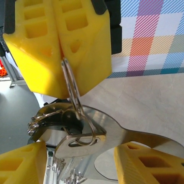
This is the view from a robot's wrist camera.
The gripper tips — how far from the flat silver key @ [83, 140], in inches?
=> 0.6 inches
